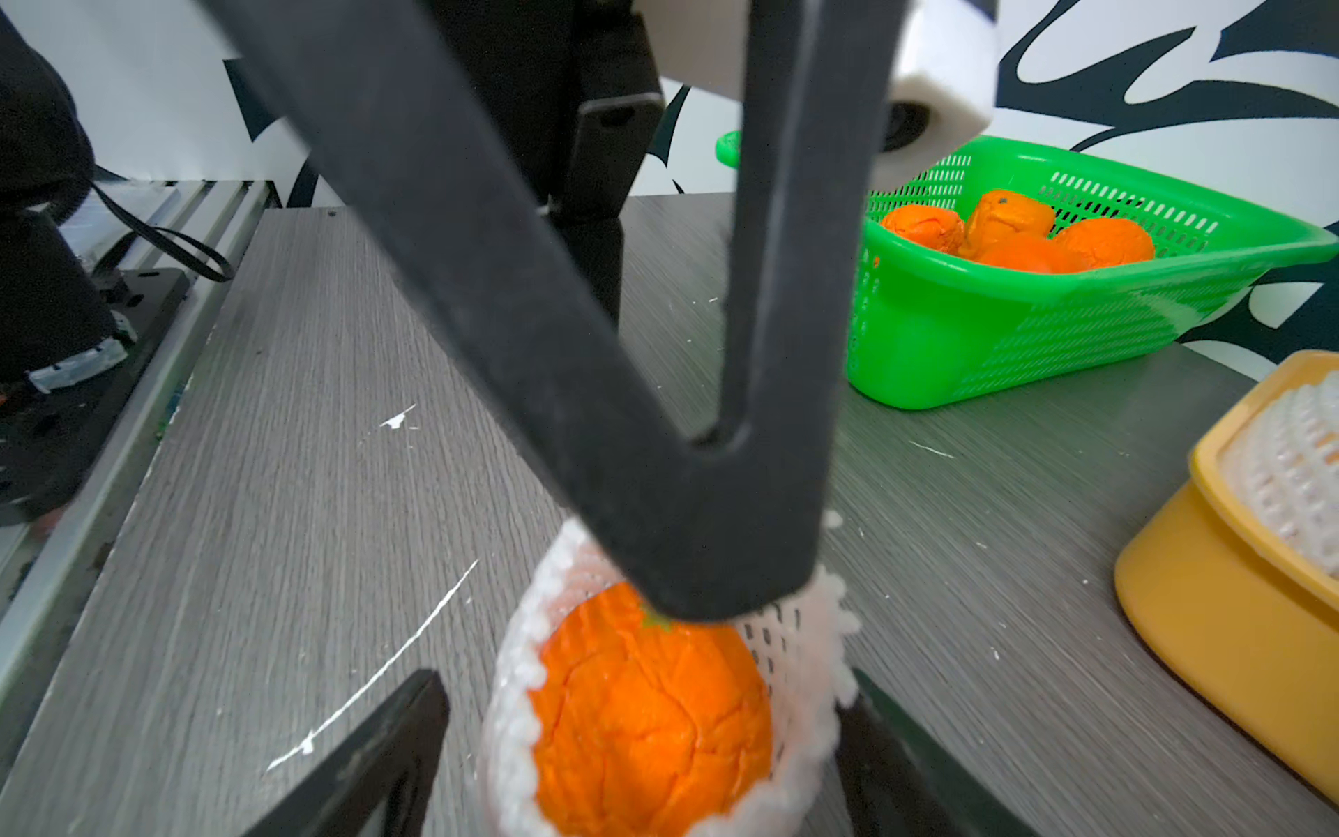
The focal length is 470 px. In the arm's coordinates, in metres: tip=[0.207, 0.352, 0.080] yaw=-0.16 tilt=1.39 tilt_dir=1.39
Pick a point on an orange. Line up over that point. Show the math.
Orange: at (653, 710)
Going straight down, the gripper lands at: (647, 689)
Error right in the picture ≈ 0.002 m
Error up in the picture ≈ -0.004 m
Picture right, in the arm's axes = (cos(yaw), sin(yaw)) = (cos(-0.16), sin(-0.16)) = (0.987, -0.159)
Picture up, in the arm's axes = (-sin(yaw), cos(yaw)) = (0.159, 0.987)
Move = error right × picture right + error up × picture up = 0.002 × (0.987, -0.159) + (-0.004) × (0.159, 0.987) = (0.001, -0.004) m
Target = tip + move = (0.207, 0.352) + (0.001, -0.004) = (0.208, 0.348) m
Distance to move = √(0.001² + (-0.004)²) = 0.004 m
Lined up before the move (within 0.02 m)? 0.004 < 0.02, so yes
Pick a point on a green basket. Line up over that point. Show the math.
Green basket: at (959, 329)
Going straight down, the gripper lands at: (647, 689)
Error right in the picture ≈ 0.155 m
Error up in the picture ≈ 0.166 m
Picture right, in the arm's axes = (cos(yaw), sin(yaw)) = (cos(-0.16), sin(-0.16)) = (0.987, -0.159)
Picture up, in the arm's axes = (-sin(yaw), cos(yaw)) = (0.159, 0.987)
Move = error right × picture right + error up × picture up = 0.155 × (0.987, -0.159) + 0.166 × (0.159, 0.987) = (0.179, 0.139) m
Target = tip + move = (0.207, 0.352) + (0.179, 0.139) = (0.386, 0.491) m
Distance to move = √(0.179² + 0.139²) = 0.227 m
Lined up before the move (within 0.02 m)? 0.227 ≥ 0.02, so no
